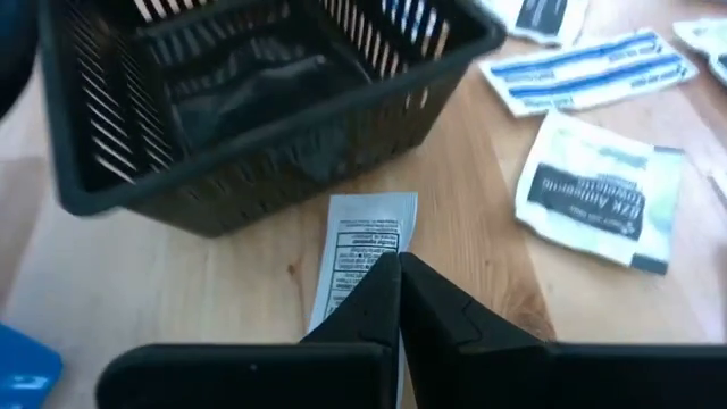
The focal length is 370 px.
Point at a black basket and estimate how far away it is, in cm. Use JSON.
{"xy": [237, 108], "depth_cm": 15.6}
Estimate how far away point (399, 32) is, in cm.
12.8
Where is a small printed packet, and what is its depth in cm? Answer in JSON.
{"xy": [366, 245], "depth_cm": 12.5}
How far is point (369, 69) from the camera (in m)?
0.159
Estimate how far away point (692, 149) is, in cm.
13.9
